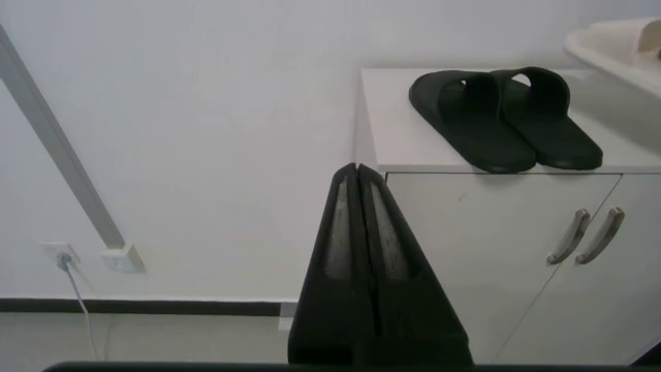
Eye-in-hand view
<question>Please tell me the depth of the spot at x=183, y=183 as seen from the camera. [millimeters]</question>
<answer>about 625 mm</answer>
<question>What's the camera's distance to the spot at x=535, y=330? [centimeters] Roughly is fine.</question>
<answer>about 49 cm</answer>
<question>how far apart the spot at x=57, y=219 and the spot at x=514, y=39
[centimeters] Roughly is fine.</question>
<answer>about 89 cm</answer>
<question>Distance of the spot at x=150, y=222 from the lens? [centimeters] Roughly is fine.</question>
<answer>about 69 cm</answer>
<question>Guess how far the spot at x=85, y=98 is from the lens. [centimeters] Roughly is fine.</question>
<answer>about 52 cm</answer>
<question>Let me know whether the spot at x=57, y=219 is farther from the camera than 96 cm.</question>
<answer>nope</answer>
